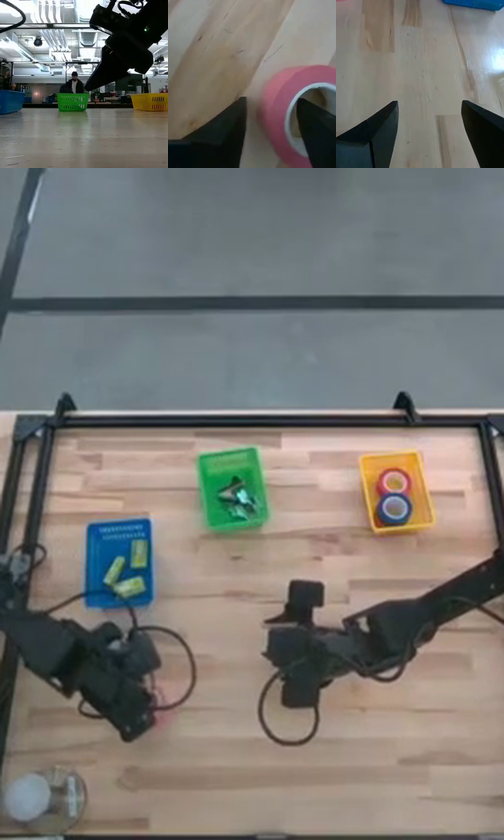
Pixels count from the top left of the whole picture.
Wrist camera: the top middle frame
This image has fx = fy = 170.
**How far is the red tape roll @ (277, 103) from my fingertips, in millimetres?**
Distance is 15 millimetres.

